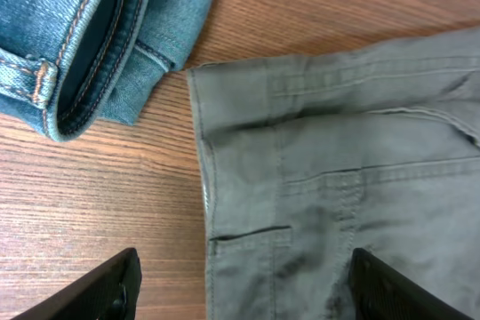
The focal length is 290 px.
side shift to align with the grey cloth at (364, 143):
7.4 cm to the right
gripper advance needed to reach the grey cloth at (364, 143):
9.7 cm
